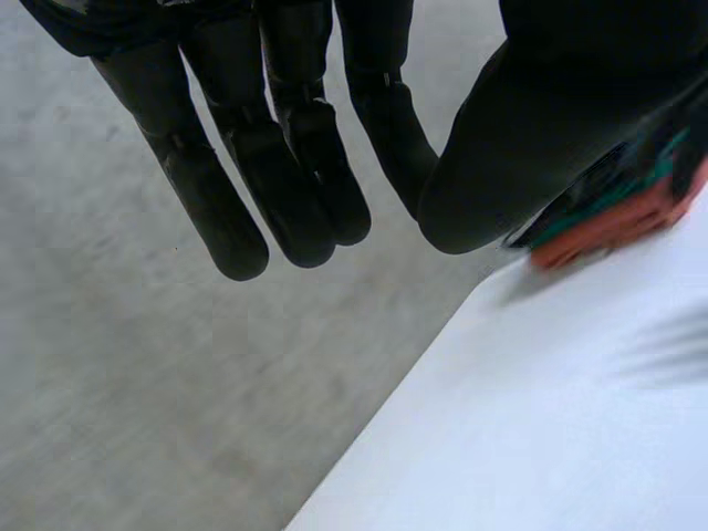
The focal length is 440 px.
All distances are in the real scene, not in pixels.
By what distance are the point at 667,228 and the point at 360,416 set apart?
466 millimetres

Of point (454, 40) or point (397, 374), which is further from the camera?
point (454, 40)

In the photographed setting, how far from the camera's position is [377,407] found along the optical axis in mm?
670

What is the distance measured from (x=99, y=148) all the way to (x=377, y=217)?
0.472 metres

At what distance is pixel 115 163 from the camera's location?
606mm

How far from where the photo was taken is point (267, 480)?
1.784 ft

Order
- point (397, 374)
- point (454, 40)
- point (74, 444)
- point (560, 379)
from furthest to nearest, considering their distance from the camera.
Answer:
point (454, 40) > point (397, 374) > point (74, 444) > point (560, 379)

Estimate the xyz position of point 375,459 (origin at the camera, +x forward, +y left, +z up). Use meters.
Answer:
(0.519, -0.024, -0.228)

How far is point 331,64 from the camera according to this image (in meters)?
0.958

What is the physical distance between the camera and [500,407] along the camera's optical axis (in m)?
0.413

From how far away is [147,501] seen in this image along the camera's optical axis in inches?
18.54

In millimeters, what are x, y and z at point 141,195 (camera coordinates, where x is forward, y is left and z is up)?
(607, 301, 104)

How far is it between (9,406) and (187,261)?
253mm

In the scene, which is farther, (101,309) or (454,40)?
(454,40)

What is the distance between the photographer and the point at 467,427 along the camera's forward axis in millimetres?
425

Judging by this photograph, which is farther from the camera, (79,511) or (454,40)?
(454,40)

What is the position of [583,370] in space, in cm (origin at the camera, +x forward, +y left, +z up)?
(37.0, -19.6, -8.7)

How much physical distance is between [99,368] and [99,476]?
0.115 metres

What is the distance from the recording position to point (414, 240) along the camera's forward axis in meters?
0.869

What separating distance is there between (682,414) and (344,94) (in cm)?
85.2

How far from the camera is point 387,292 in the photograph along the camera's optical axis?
0.776 m

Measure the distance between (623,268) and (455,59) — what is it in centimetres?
100.5

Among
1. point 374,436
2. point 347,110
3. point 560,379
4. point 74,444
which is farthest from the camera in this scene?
point 347,110
